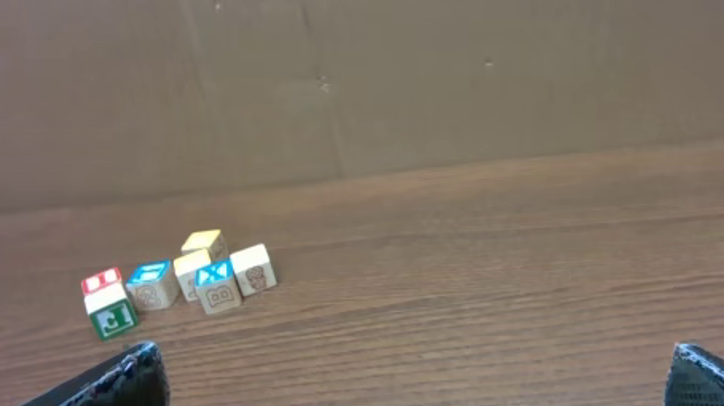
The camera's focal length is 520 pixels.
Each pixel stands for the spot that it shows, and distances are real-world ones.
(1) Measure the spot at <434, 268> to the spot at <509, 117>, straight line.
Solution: About 23.4 cm
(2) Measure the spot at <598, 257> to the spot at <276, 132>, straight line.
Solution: About 40.3 cm
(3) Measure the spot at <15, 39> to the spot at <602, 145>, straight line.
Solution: About 71.2 cm
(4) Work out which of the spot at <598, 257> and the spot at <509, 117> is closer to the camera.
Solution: The spot at <598, 257>
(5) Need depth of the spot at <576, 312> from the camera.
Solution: About 36.1 cm
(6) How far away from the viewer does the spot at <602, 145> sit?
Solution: About 58.0 cm
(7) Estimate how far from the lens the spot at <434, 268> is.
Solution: About 44.7 cm
